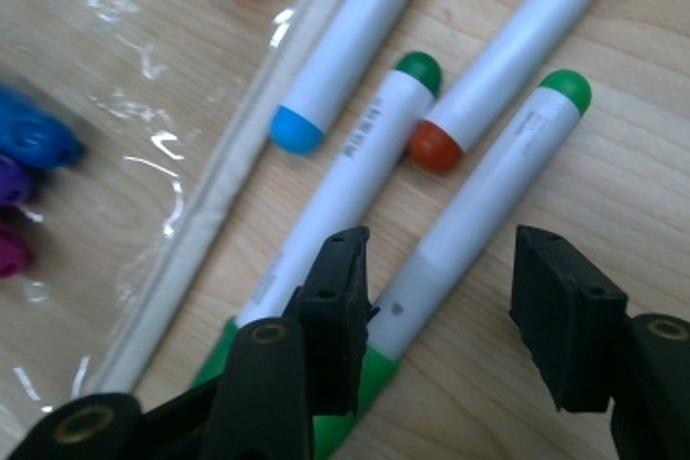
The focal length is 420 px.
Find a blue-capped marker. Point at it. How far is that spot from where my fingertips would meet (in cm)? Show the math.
Where the fingertips would meet: at (438, 254), depth ≈ 11.2 cm
Blue-capped marker: at (328, 75), depth ≈ 11.5 cm
Forward = object depth - fingertip depth = 11.5 - 11.2 = 0.3 cm
Right of the fingertips ≈ -3.0 cm
Down from the fingertips ≈ -4.9 cm
Total distance = √(forward² + right² + down²) = √(0.3² + (-3.0)² + (-4.9)²) = 5.8 cm
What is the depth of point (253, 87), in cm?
13.0
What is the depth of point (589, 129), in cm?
12.0
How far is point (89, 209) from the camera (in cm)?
13.3
